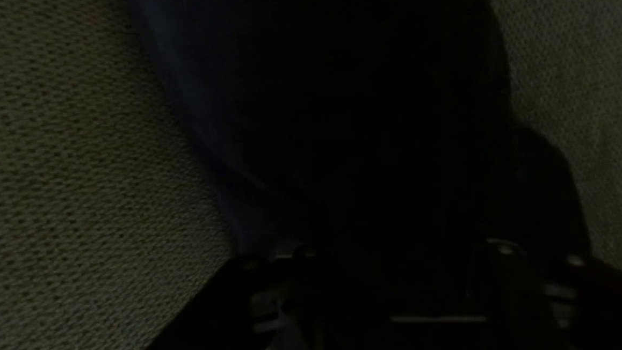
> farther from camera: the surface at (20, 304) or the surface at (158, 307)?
the surface at (158, 307)
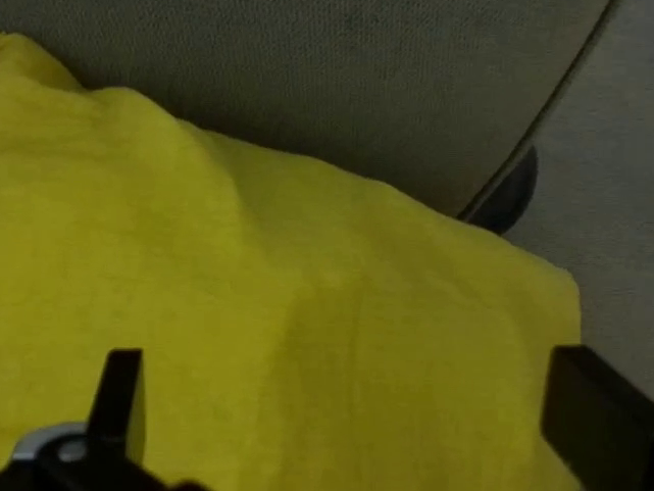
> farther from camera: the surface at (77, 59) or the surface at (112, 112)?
the surface at (77, 59)
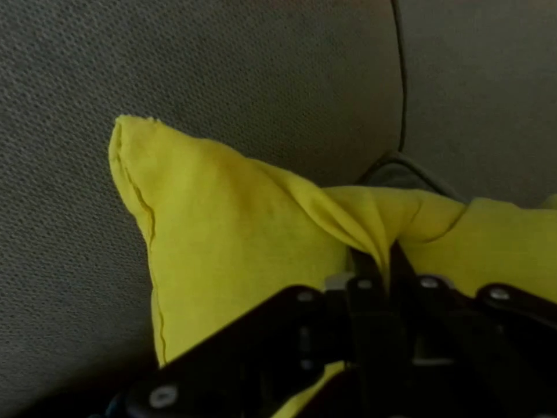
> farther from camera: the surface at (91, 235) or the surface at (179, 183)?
the surface at (91, 235)
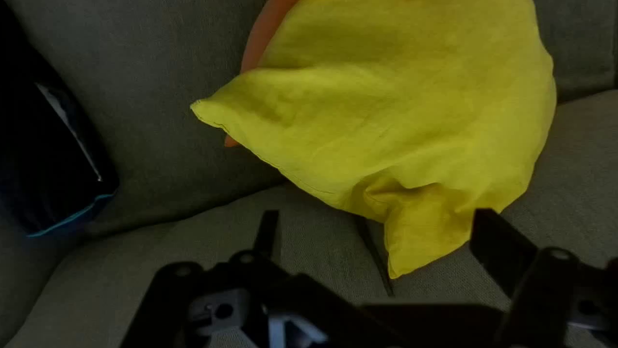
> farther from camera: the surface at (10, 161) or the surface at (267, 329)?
the surface at (10, 161)
